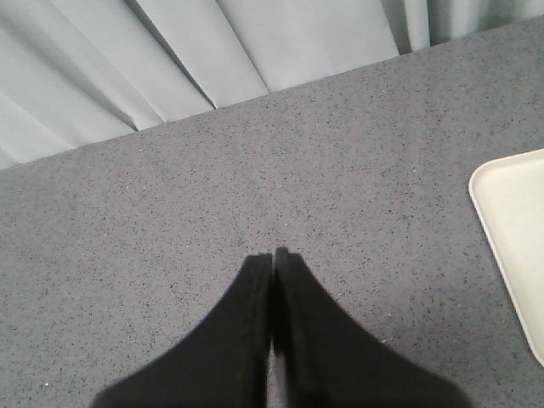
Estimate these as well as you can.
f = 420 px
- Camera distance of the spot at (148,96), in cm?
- 61.0 cm.
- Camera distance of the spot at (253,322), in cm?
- 8.1 cm.
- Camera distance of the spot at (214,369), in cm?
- 6.5 cm.
